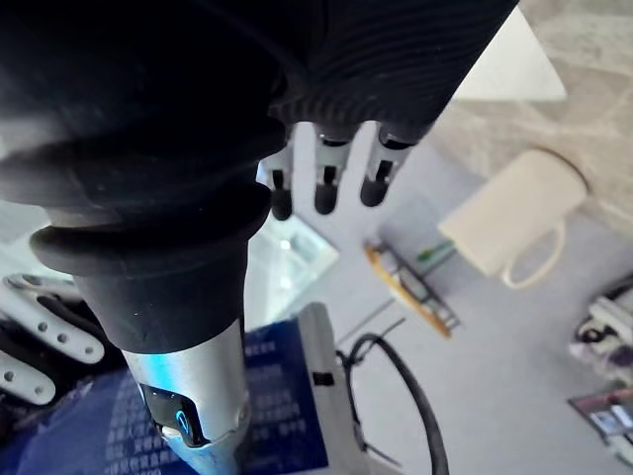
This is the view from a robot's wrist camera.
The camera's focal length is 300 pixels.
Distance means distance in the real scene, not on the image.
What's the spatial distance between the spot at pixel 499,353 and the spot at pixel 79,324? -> 106 centimeters.
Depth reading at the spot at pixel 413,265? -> 78 centimeters.
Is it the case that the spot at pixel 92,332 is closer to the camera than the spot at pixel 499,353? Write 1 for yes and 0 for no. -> 1
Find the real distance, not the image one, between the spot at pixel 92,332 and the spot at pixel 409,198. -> 67 centimeters.
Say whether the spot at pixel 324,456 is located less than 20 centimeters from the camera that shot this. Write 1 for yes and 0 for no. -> 1
